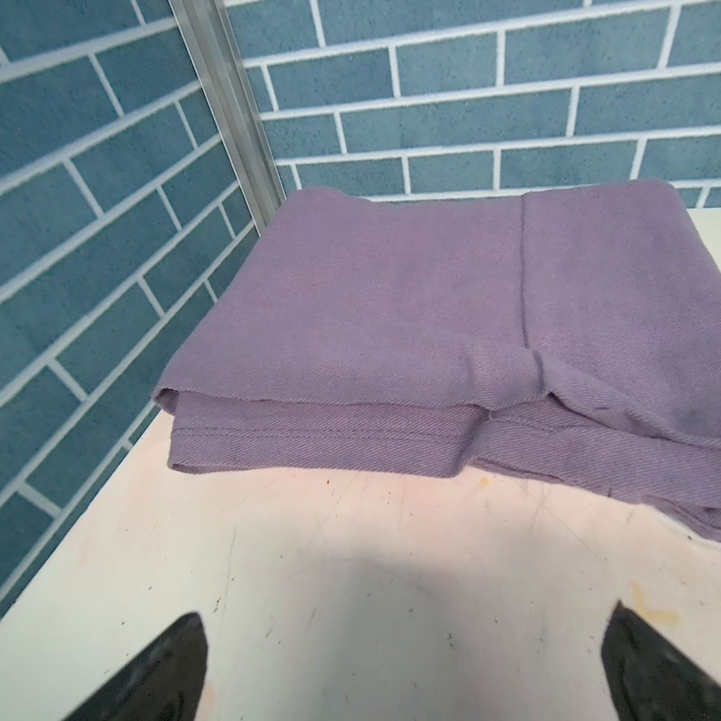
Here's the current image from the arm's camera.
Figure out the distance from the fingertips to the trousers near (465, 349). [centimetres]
14.2 cm
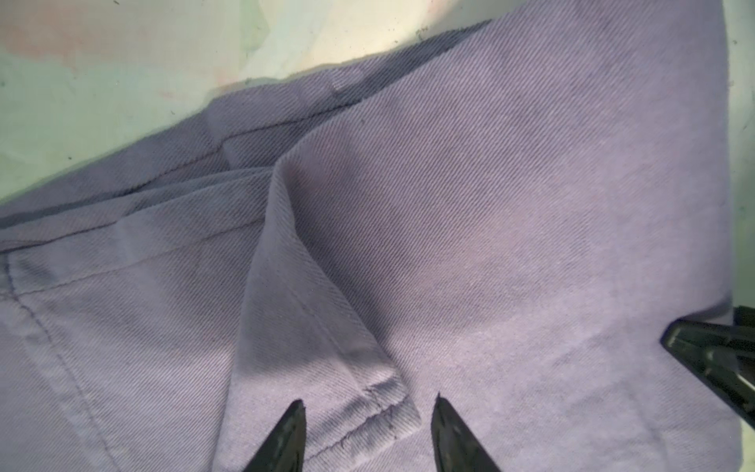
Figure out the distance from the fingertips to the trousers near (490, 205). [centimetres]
8.4 cm
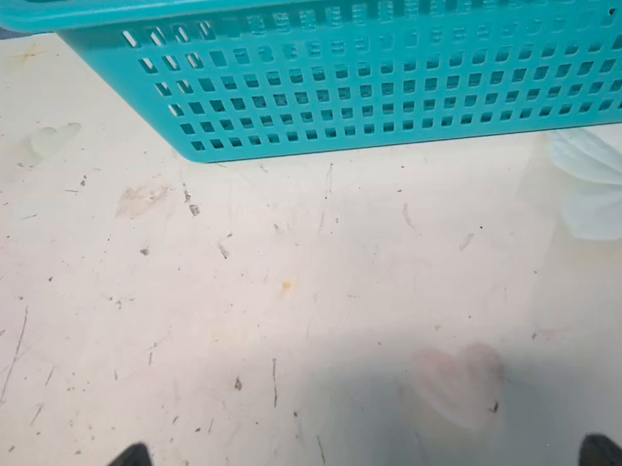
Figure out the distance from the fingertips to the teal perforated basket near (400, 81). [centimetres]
15.7 cm
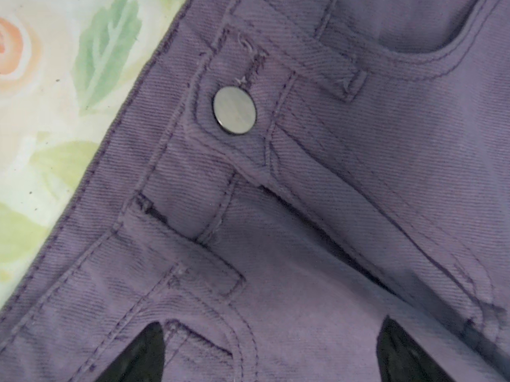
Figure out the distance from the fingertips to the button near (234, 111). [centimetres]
7.6 cm
